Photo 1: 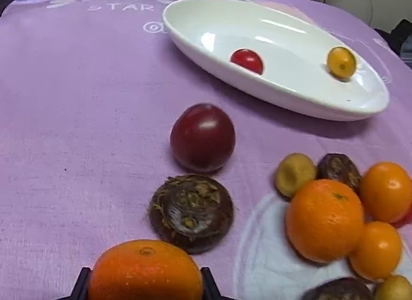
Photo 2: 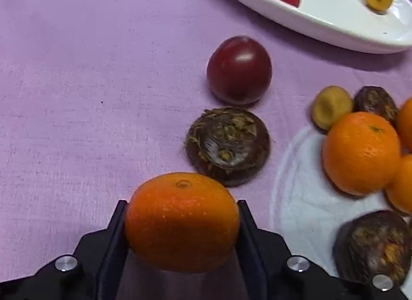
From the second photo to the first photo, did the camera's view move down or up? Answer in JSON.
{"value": "up"}
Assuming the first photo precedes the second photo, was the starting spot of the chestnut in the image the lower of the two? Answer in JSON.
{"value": "yes"}
